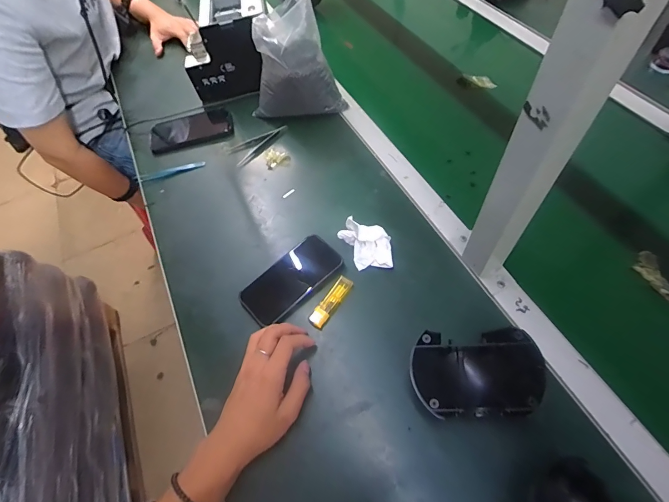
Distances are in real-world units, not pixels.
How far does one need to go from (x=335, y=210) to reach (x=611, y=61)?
0.391 m

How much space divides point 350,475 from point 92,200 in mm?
1782

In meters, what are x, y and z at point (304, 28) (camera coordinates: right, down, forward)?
(-0.050, -0.372, 0.602)

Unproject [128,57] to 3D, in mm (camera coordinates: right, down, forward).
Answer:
(-517, -484, 903)

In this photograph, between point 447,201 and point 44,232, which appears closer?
point 447,201

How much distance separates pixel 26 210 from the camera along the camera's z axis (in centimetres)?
164.6

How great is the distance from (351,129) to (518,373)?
0.510 meters

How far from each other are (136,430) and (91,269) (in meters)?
0.677

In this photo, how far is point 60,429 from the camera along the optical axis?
786mm

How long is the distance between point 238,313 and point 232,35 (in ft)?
1.712

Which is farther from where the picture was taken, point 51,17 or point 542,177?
point 51,17

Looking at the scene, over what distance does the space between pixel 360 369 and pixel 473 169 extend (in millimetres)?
388

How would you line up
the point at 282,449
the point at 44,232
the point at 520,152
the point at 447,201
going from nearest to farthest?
the point at 520,152, the point at 282,449, the point at 447,201, the point at 44,232

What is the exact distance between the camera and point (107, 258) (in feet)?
4.811

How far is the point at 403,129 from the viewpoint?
0.742 metres

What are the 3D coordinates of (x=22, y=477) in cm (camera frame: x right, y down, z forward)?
(-54.8, 39.7, 63.3)

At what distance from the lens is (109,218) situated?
1655 mm

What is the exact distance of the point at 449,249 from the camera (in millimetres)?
522

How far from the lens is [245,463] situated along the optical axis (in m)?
0.380

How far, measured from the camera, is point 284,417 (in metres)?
0.404

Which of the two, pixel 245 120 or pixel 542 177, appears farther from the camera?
pixel 245 120

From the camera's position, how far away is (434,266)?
1.722ft

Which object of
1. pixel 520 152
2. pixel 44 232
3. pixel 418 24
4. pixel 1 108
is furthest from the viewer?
pixel 44 232
